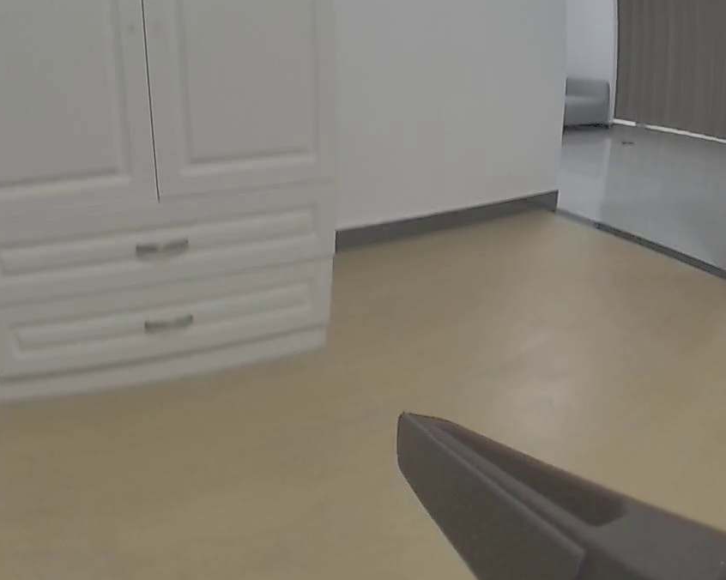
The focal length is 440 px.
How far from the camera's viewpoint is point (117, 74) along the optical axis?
0.641m

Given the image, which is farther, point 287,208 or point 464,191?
point 464,191

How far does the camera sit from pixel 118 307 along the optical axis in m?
0.833

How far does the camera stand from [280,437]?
0.894 meters

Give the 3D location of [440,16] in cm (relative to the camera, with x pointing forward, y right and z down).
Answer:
(159.9, 36.8, -101.7)

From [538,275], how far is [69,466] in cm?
157.8

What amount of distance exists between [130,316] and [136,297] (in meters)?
0.048

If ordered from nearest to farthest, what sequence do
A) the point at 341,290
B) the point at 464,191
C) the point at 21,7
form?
the point at 21,7 < the point at 341,290 < the point at 464,191

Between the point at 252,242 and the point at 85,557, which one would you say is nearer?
the point at 85,557

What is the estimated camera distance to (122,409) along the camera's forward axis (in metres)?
0.874

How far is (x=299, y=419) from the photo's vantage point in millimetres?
950

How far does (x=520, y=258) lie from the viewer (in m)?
1.836

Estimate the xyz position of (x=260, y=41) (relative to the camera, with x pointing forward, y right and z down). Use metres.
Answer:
(0.765, -0.171, -0.476)

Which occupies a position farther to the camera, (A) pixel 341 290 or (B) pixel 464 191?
(B) pixel 464 191

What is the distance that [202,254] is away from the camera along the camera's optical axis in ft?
2.906

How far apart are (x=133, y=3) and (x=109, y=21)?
56mm

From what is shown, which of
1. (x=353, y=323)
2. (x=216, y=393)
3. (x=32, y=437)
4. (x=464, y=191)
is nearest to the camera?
(x=32, y=437)

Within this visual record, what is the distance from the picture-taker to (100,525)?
2.040 feet

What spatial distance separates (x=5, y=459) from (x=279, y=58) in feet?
3.208

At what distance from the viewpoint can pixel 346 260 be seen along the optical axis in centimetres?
171.4

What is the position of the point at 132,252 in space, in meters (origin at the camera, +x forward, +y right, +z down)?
(0.799, -0.447, -0.064)

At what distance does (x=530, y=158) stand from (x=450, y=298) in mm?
1101

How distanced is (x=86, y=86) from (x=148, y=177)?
212 millimetres
